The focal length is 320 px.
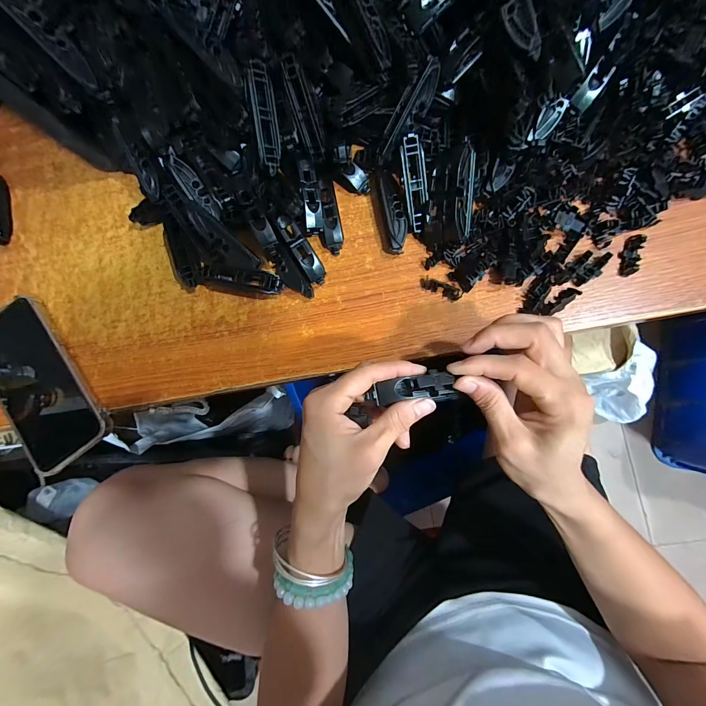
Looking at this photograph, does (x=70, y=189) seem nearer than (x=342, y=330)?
No

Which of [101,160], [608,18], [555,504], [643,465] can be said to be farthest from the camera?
[643,465]

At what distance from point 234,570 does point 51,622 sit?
479 mm

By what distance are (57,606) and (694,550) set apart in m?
1.288

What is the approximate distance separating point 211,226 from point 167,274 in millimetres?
77

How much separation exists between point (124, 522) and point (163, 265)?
235 mm

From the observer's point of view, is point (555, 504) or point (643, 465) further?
point (643, 465)

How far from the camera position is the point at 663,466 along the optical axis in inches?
30.16

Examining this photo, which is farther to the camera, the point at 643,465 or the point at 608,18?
the point at 643,465

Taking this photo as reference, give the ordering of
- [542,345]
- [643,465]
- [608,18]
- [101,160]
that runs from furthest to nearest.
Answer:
1. [643,465]
2. [101,160]
3. [608,18]
4. [542,345]

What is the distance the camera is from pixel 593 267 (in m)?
0.270

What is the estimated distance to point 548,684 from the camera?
0.733 feet

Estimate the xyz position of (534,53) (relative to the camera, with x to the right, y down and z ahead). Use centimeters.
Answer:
(13.1, -21.7, 23.1)

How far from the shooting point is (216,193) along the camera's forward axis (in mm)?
289

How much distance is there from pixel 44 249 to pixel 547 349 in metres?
0.478

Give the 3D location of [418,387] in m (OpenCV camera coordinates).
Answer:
(0.042, 0.022, 0.204)

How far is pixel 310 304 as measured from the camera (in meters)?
0.300

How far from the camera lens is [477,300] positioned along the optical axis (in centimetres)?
28.2

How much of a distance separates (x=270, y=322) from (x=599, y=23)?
34.9cm

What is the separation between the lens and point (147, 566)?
26.8cm

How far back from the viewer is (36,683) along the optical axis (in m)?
0.472

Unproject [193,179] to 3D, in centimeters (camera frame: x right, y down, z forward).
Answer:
(-14.4, -15.6, 28.8)

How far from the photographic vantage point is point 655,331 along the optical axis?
758 mm
